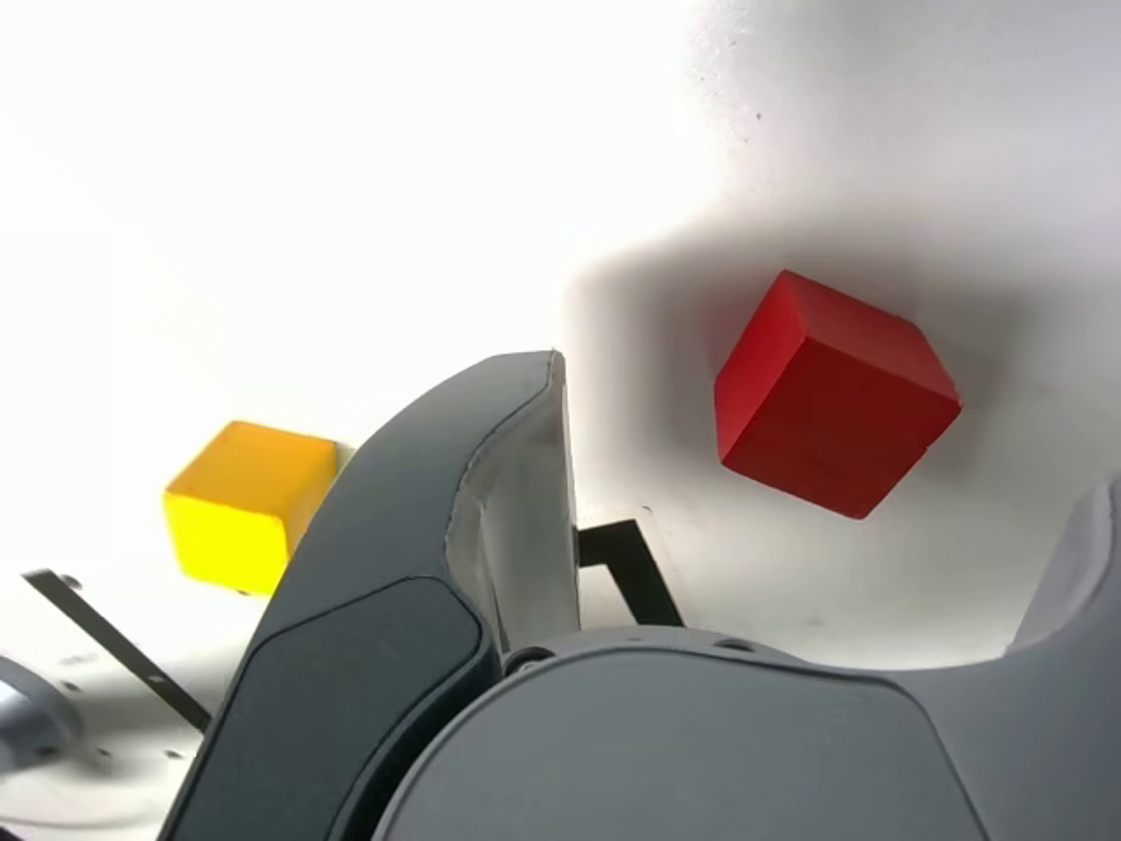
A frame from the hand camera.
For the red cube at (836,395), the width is 6 cm.
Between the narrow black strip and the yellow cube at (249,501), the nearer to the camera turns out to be the yellow cube.
